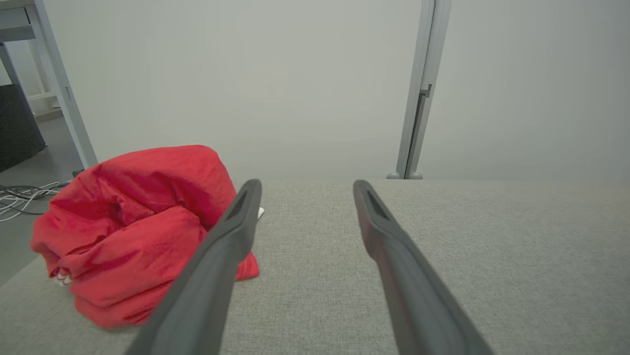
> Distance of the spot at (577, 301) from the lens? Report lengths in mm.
209 mm
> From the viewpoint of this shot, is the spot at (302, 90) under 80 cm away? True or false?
True
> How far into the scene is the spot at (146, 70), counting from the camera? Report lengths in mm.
633 mm
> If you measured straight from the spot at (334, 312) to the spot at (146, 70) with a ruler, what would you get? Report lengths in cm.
74.2 cm
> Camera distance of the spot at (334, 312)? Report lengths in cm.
20.9 cm
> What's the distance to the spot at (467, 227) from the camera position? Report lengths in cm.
30.7 cm
